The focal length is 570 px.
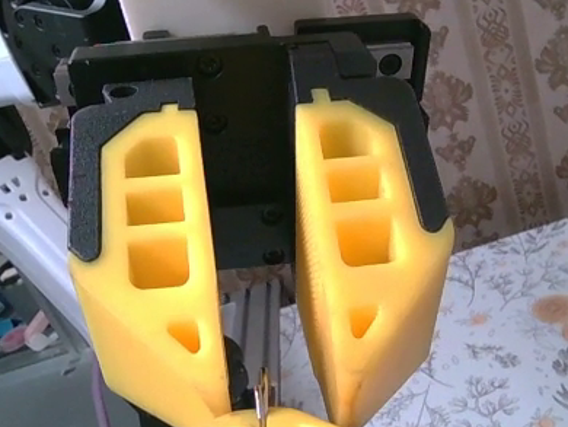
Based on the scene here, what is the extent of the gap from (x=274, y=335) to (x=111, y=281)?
564 mm

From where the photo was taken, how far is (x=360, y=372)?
9.2 centimetres

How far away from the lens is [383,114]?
12.4 cm

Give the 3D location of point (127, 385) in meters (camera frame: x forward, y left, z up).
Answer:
(0.101, 0.028, -0.031)

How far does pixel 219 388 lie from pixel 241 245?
0.257ft

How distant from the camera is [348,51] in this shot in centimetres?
13.8

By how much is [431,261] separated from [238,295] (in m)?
0.663

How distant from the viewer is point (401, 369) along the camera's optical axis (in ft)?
0.338

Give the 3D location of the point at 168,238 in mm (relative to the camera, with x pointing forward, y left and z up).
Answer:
(103, 21, -5)

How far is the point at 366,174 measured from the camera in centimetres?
11.6

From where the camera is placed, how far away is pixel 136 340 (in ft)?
0.306

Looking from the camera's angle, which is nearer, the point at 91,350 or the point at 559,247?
the point at 559,247

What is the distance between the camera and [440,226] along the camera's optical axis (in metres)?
0.108

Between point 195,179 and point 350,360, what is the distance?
1.80 inches

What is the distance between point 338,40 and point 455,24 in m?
0.557

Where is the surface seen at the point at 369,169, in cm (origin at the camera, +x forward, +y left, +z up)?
(11.6, -1.7, 0.9)

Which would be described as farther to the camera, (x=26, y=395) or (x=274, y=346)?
(x=26, y=395)

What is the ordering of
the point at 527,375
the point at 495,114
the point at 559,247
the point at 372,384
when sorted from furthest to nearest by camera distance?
1. the point at 495,114
2. the point at 559,247
3. the point at 527,375
4. the point at 372,384

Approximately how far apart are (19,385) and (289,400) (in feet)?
1.402

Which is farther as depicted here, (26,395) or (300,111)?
(26,395)

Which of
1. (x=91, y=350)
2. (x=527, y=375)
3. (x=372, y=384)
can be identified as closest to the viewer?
(x=372, y=384)

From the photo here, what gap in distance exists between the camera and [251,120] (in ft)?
0.478

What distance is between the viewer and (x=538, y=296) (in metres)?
0.558
